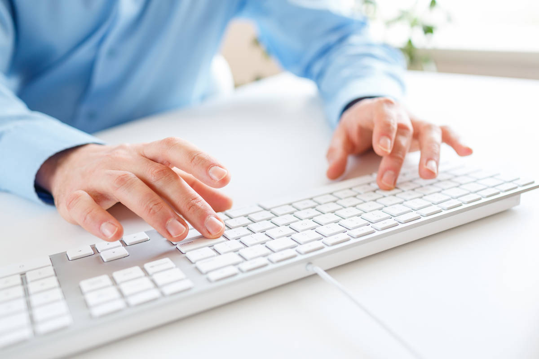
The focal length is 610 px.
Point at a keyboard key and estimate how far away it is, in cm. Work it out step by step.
Location: (198, 244)
Edges: (176, 247), (226, 239)
Size in pixels = sqrt((226 - 176)^2 + (247 - 239)^2) = 51 px
Physical size ≈ 3.6 cm
Distance = focal length * physical size / size in pixels = 610 * 3.6 / 51 = 43.1 cm
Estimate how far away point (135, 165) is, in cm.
50.0
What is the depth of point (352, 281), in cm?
41.1
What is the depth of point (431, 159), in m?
0.541
